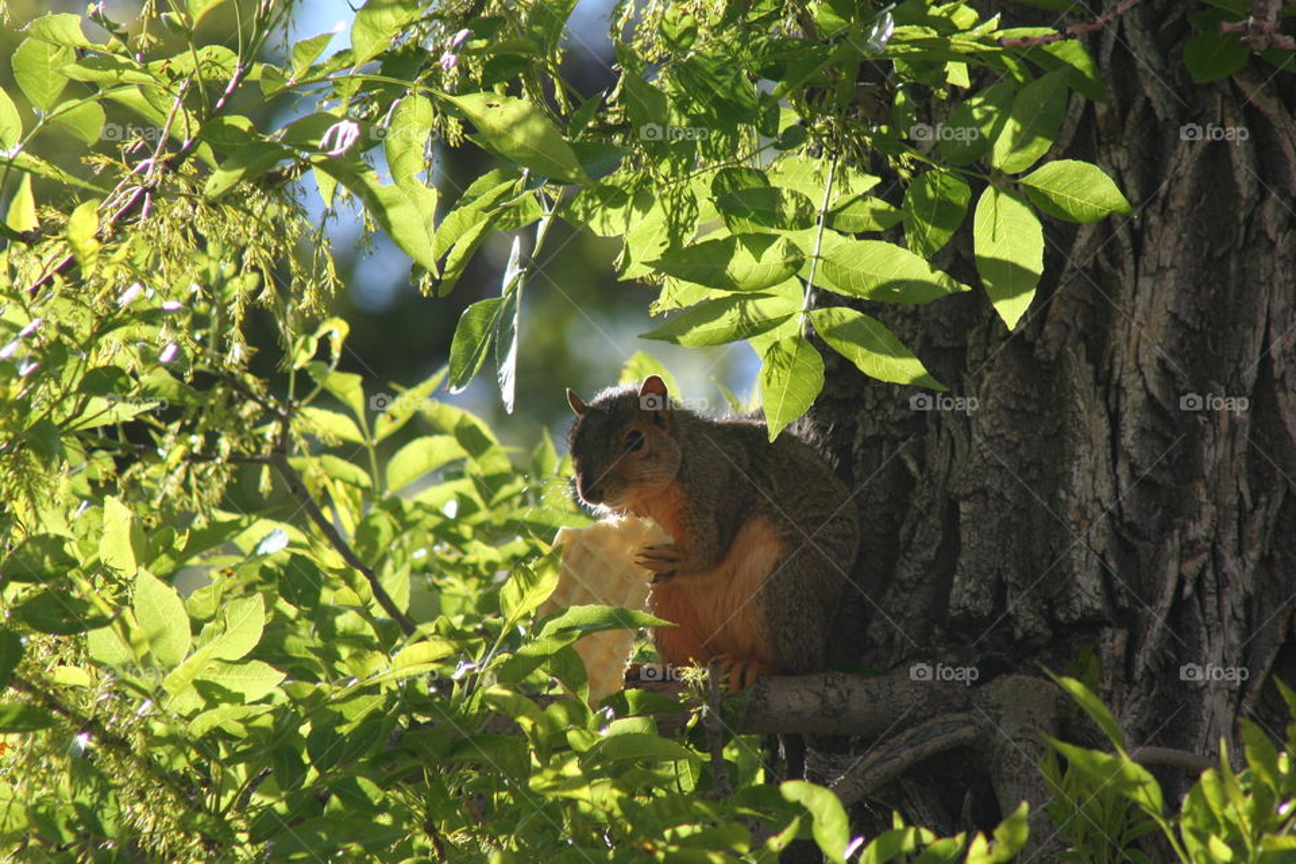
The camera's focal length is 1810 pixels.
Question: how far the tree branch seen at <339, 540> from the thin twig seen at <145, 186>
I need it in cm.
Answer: around 36.7 centimeters

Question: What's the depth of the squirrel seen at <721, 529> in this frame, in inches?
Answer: around 52.5 inches

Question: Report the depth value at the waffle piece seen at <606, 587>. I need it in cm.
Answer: around 135.0 centimeters

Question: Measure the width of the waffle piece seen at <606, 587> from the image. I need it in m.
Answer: around 0.069 meters

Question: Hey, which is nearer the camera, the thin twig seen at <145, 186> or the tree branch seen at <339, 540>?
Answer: the thin twig

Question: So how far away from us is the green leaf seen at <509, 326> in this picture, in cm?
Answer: around 97.8 centimeters

